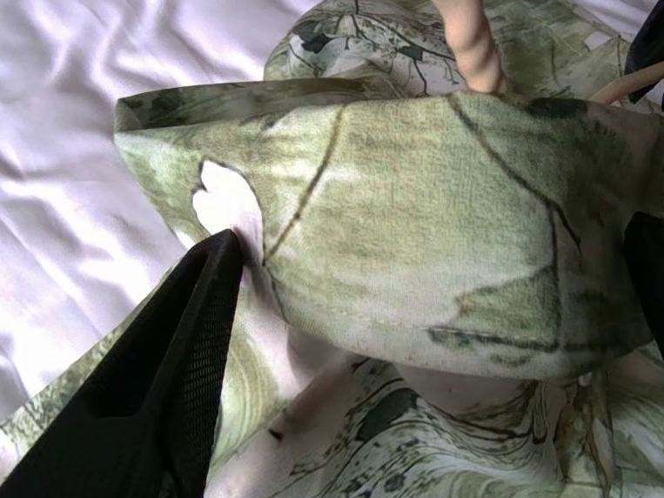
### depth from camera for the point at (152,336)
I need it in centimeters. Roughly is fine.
Estimated at 10cm.

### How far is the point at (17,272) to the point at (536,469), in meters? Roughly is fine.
That's roughly 0.25m.

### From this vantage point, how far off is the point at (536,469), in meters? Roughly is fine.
It's roughly 0.20m from the lens.

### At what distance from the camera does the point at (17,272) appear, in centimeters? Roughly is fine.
Approximately 28cm.

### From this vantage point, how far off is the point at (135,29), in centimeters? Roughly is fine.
It's 35cm away.

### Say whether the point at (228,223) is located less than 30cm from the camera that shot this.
Yes

